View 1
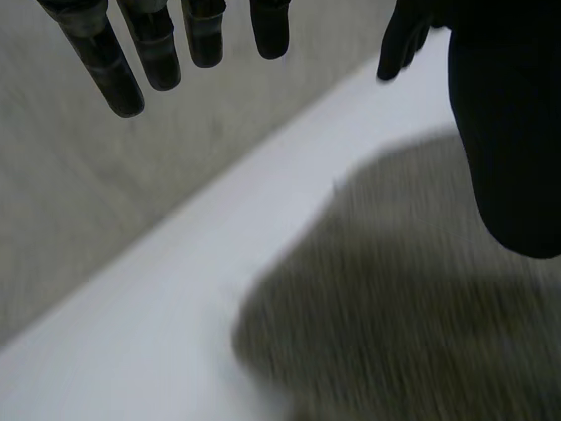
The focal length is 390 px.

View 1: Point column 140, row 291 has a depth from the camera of 42.1 centimetres.
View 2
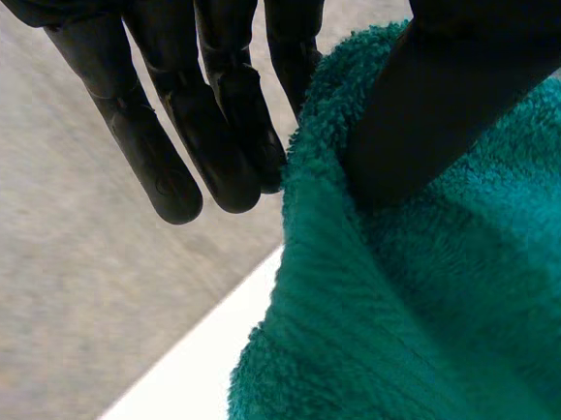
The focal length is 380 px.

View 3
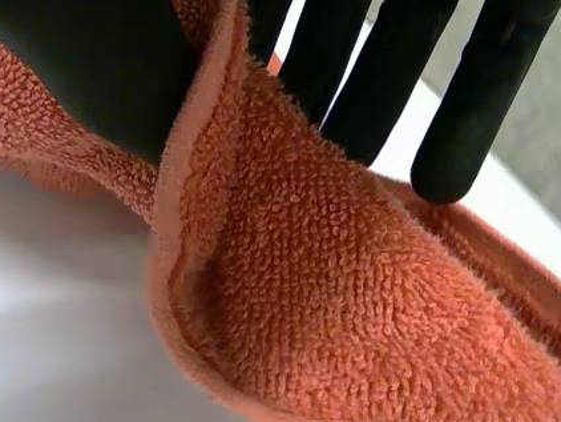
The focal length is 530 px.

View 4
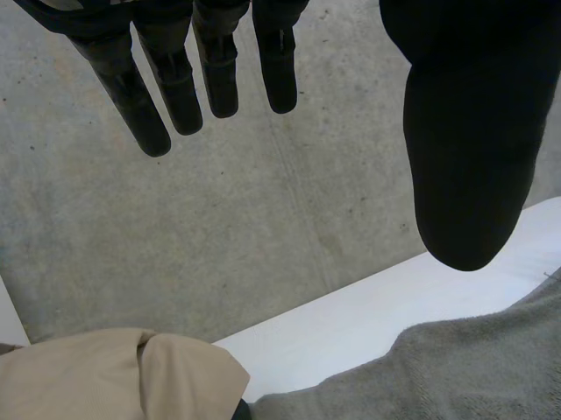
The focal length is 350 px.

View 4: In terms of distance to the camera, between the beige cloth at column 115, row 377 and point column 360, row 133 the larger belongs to point column 360, row 133.
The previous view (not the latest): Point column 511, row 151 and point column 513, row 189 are 7.9 centimetres apart.
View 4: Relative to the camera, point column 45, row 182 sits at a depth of 62.4 centimetres.
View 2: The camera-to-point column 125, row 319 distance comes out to 61.9 centimetres.
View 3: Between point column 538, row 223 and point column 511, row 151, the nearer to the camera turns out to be point column 538, row 223.
